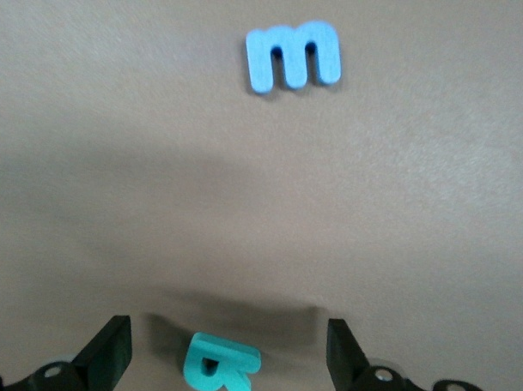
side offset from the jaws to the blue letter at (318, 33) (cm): 3.6 to the right
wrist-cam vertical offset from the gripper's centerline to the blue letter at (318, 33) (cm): 13.3 up
